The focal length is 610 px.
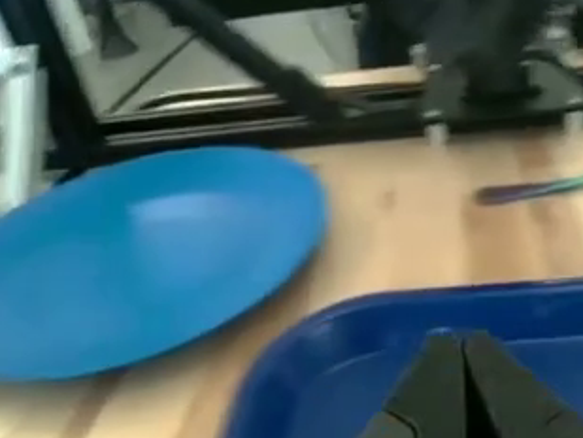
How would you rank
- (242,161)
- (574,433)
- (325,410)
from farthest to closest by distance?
(242,161) → (325,410) → (574,433)

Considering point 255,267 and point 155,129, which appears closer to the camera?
point 255,267

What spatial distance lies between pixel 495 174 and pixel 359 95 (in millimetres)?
161

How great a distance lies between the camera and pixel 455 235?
0.358 m

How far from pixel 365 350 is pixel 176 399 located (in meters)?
0.091

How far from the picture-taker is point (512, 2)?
29.1 centimetres

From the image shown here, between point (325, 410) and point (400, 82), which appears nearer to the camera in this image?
point (325, 410)

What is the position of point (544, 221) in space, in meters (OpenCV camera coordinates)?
(0.150, 0.001, 0.349)

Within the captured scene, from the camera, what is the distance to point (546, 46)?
0.518 m

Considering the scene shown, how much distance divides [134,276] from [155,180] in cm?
10.6

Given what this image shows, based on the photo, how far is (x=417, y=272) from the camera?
33.6cm

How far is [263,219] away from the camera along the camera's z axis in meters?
0.409

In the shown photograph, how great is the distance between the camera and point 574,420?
6.7cm

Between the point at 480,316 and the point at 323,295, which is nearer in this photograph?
the point at 480,316

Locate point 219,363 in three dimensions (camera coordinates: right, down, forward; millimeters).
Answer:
(-34, 72, 310)

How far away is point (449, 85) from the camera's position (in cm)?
48.1

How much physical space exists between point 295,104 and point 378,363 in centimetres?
26.6

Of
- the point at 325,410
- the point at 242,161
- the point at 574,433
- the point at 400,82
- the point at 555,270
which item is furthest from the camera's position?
the point at 400,82

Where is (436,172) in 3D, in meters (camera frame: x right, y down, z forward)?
(0.102, -0.032, 0.423)

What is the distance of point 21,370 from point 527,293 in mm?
247

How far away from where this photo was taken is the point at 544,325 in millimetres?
271

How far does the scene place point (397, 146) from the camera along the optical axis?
0.468 metres

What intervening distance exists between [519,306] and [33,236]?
0.322 metres
